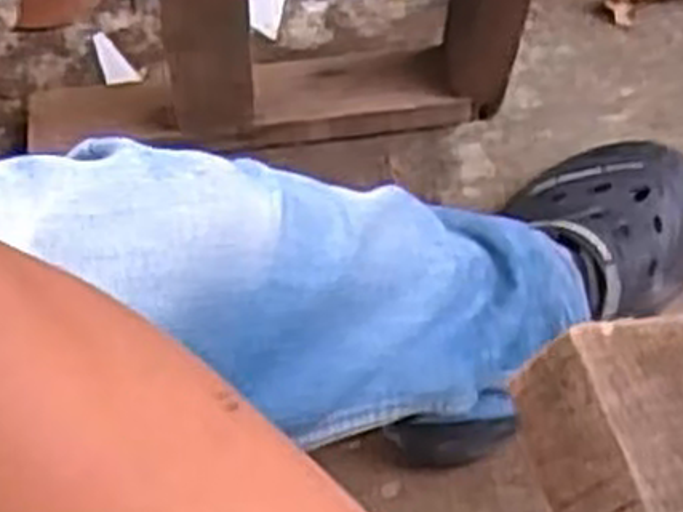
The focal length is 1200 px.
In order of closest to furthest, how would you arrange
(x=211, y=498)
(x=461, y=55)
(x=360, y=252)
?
(x=211, y=498), (x=360, y=252), (x=461, y=55)

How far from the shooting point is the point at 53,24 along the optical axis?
0.96 metres

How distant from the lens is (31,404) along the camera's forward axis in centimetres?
19.9

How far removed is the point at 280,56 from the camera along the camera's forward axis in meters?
0.94

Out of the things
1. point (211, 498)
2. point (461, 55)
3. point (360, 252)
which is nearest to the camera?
point (211, 498)

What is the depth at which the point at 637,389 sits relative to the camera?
1.176 feet

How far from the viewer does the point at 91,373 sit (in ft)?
0.68

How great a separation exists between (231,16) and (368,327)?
0.31 m

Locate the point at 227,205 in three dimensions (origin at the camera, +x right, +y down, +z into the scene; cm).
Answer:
(-4.3, -1.9, 44.8)

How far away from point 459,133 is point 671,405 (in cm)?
57.8

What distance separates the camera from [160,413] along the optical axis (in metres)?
0.21

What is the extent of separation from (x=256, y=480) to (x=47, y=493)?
1.64 inches

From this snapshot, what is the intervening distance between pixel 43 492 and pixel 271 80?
2.394 ft

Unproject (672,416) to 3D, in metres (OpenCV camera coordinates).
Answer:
(0.091, 0.044, 0.358)

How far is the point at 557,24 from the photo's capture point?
97.4 centimetres

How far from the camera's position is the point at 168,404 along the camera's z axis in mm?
217

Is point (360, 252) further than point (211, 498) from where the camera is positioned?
Yes

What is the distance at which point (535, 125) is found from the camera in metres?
0.94

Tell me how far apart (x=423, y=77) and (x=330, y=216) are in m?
0.38

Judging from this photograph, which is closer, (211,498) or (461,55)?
(211,498)

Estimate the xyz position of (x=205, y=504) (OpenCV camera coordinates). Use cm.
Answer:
(-2.4, 4.3, 21.2)

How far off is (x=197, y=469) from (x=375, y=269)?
36.5 cm
